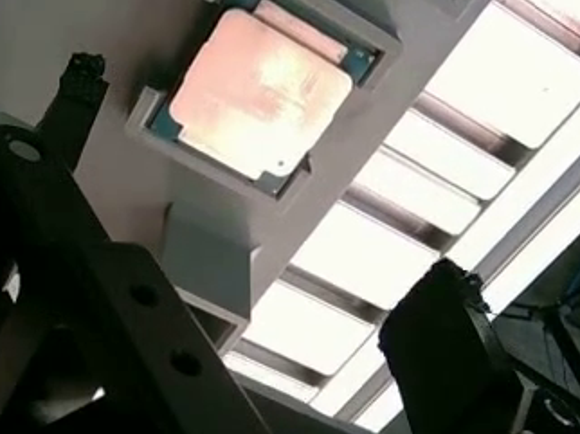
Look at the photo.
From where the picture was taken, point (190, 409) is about 7.1 centimetres away.
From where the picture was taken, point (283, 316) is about 27.9 centimetres away.
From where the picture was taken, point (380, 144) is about 24.3 centimetres away.
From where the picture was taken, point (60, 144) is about 11.8 centimetres away.
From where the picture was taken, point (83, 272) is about 8.4 centimetres away.
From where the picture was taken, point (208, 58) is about 20.1 centimetres away.
